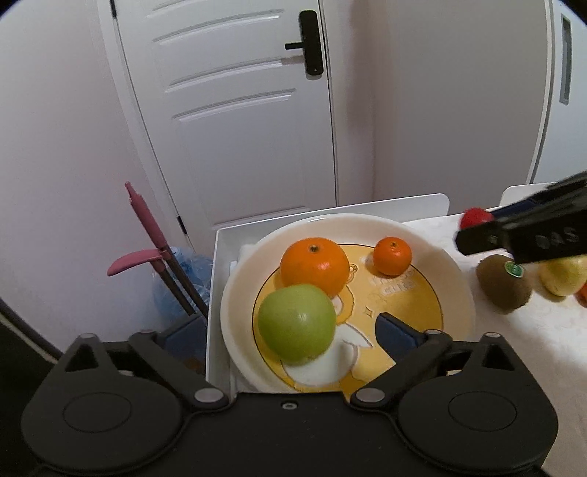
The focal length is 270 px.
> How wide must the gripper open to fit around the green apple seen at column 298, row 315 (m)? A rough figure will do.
Around 0.05 metres across.
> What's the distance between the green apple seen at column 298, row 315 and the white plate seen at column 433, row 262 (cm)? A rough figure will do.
Close to 14 centimetres.
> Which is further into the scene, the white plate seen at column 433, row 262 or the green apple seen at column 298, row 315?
I think the white plate.
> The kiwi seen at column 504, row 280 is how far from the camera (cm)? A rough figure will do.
Maybe 19 centimetres.
